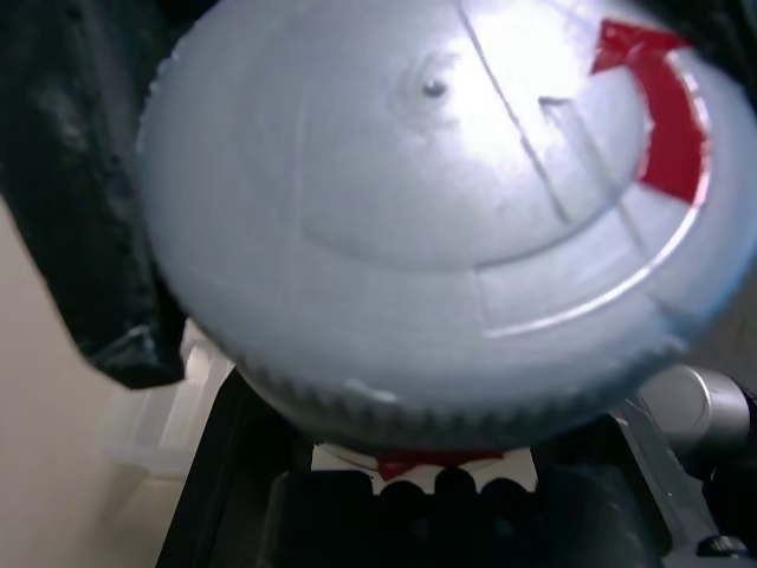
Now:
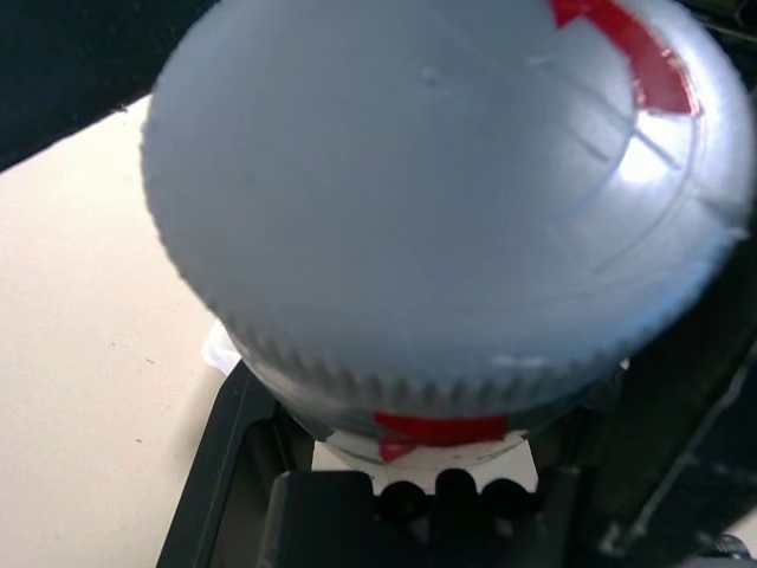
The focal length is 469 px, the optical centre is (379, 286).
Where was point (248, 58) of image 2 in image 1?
out of view
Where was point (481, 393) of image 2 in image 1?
on the gripper
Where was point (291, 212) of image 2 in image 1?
out of view
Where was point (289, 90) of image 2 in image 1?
out of view
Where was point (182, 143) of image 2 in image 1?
out of view
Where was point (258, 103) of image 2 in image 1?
out of view
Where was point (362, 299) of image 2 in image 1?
out of view
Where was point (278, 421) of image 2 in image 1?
on the gripper
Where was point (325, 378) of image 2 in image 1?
on the gripper
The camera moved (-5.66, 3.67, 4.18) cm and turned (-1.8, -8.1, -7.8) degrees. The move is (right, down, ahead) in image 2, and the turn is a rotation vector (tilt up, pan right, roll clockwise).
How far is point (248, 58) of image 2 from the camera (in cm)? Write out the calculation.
Same point in image 1: out of view, so can't triangulate
Estimated depth ≈ 5.4 cm
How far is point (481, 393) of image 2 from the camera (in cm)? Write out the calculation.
Same point in image 1: it moves with the camera, so can't triangulate
Estimated depth ≈ 4.6 cm
